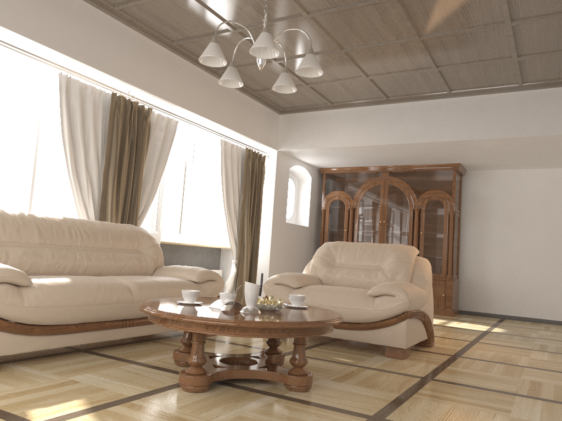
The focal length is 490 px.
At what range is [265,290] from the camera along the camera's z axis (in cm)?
423

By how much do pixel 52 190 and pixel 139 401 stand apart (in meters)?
3.67

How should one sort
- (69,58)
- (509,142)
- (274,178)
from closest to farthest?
(69,58)
(509,142)
(274,178)

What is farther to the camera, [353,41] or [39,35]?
[353,41]

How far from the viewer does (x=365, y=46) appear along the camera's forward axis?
495cm

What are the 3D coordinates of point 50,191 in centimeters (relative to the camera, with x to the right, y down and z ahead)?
(-248, -21, 523)

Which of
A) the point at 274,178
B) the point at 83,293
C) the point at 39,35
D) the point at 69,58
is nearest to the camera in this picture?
the point at 83,293

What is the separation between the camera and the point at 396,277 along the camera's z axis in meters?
4.25

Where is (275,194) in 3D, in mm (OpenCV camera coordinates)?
(-87, -243, 7315)

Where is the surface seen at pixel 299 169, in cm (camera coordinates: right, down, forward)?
(31, -70, 817)

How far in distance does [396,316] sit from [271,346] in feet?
3.62

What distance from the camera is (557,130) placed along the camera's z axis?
554cm

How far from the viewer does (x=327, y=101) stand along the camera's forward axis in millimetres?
6712

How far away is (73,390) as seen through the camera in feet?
7.58

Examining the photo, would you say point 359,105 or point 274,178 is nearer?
point 359,105

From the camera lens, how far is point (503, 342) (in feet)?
16.1

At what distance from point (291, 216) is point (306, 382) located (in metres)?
5.76

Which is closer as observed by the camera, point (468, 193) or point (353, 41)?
point (353, 41)

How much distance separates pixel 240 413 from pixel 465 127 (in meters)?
5.00

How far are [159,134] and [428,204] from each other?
4302 mm

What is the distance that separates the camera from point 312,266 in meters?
4.67

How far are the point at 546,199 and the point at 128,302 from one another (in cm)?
648

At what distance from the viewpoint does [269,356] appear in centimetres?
302
